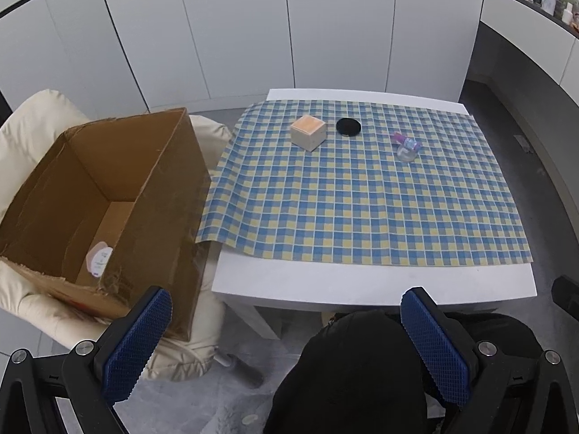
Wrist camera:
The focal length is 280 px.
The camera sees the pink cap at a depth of 0.508 m.
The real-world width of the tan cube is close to 0.074 m.
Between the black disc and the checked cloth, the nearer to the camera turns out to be the checked cloth.
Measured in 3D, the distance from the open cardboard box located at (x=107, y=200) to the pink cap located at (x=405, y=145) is 0.674 m.
